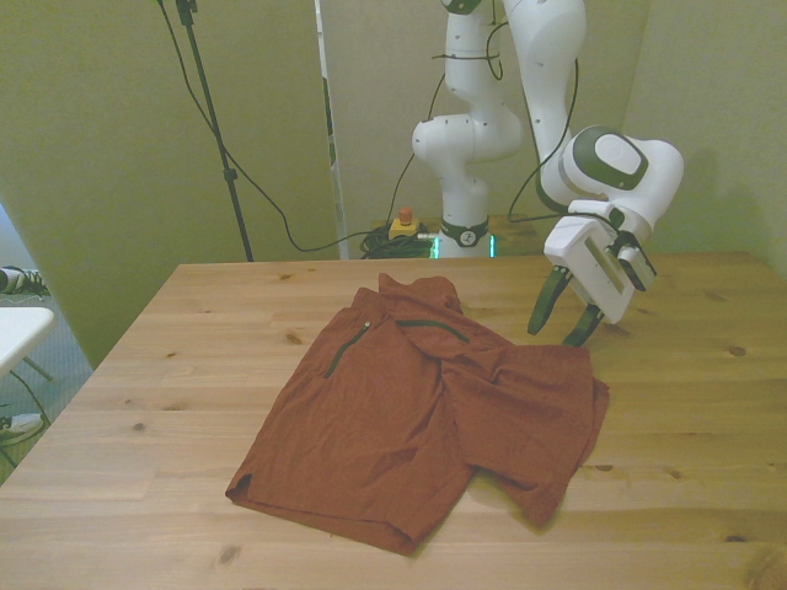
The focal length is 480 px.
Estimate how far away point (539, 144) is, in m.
0.80
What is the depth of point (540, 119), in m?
0.79
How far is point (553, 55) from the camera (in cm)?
72.1
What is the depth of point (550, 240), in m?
0.65
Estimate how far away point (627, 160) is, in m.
0.66
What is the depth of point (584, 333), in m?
0.70
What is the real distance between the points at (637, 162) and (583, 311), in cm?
22.3
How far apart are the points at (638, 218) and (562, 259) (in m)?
0.13
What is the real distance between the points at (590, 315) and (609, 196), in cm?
17.6
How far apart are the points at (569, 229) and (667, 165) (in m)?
0.19
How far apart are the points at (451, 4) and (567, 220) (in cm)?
44.5
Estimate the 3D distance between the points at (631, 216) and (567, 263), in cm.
11.9
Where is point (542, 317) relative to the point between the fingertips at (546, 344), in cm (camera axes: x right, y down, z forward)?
-1.6, -4.0, -3.4
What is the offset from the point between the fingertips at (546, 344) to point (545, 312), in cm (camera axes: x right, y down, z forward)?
-1.3, -4.7, -3.4
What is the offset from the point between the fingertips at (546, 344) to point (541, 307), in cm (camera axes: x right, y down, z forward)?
-1.5, -5.3, -2.6
